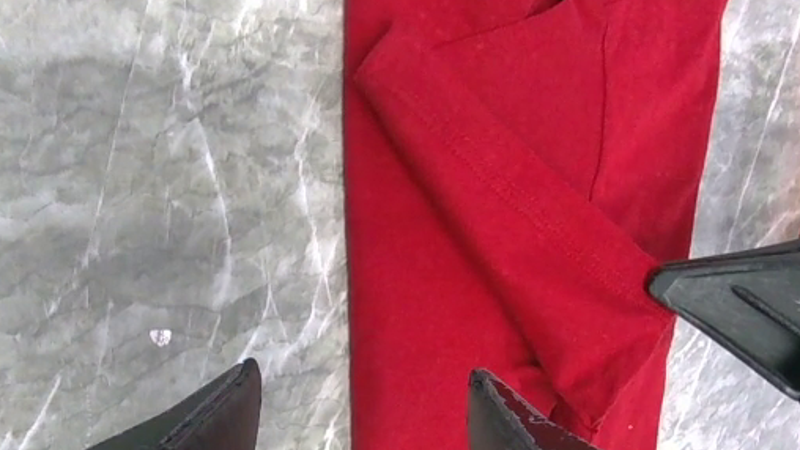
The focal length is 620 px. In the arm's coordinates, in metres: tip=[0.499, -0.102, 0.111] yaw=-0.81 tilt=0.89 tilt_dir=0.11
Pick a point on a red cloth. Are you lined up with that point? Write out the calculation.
Red cloth: pixel (534, 63)
Where the gripper would land if it went straight down: (219, 311)
Gap right in the picture ~ 0.140 m
Gap up in the picture ~ 0.097 m
Picture right, in the arm's axes = (cos(yaw), sin(yaw)) = (cos(-0.81), sin(-0.81)) = (0.689, -0.724)
Picture up, in the arm's axes = (-sin(yaw), cos(yaw)) = (0.724, 0.689)
Move = gap right * picture right + gap up * picture up = 0.140 * (0.689, -0.724) + 0.097 * (0.724, 0.689) = (0.167, -0.035) m
Target = tip + move = (0.499, -0.102) + (0.167, -0.035) = (0.666, -0.137) m
Length of the move = sqrt(0.167**2 + (-0.035)**2) = 0.171 m
Lined up (within 0.02 m)? 0.171 >= 0.02, so no
